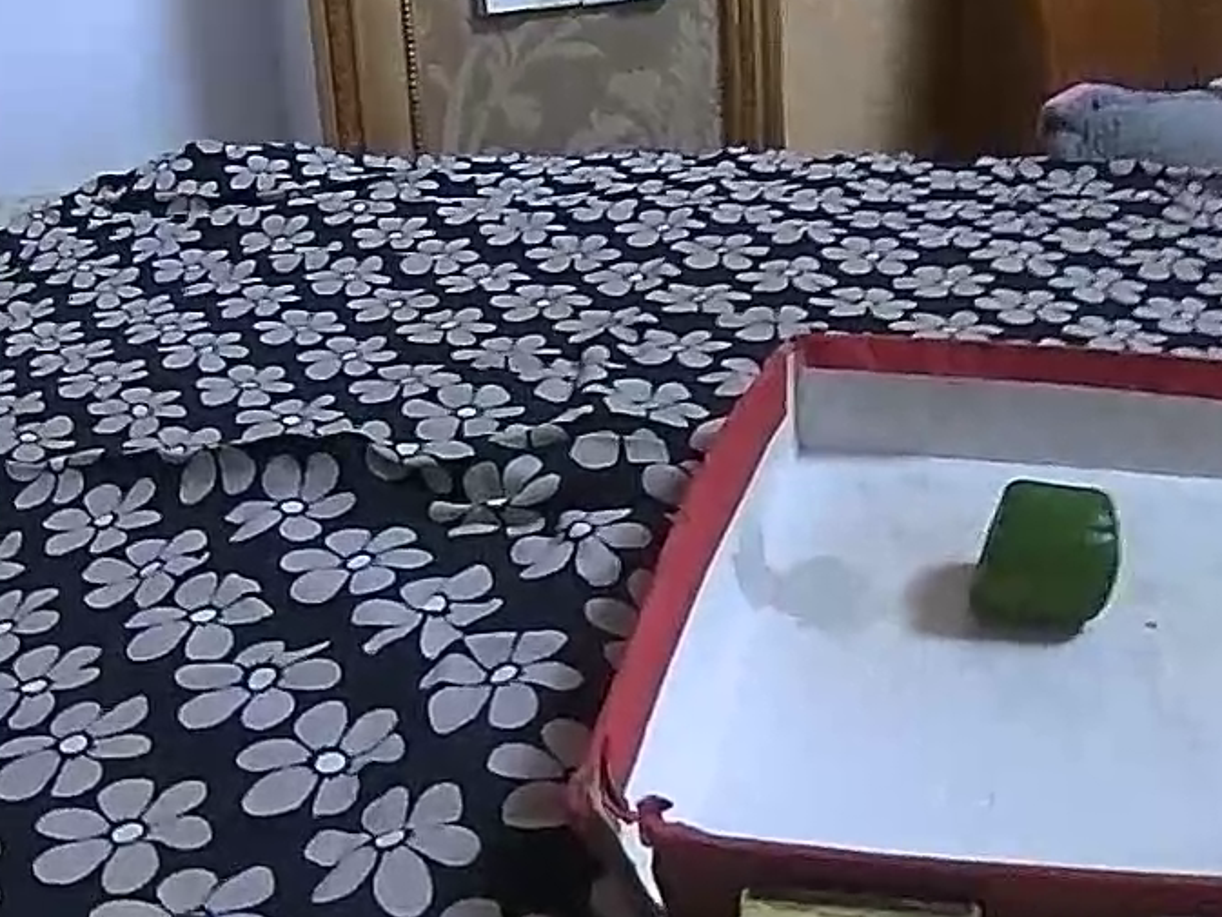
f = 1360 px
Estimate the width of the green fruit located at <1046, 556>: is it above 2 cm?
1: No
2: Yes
2

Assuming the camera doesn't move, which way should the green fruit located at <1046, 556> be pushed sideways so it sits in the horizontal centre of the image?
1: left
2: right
1

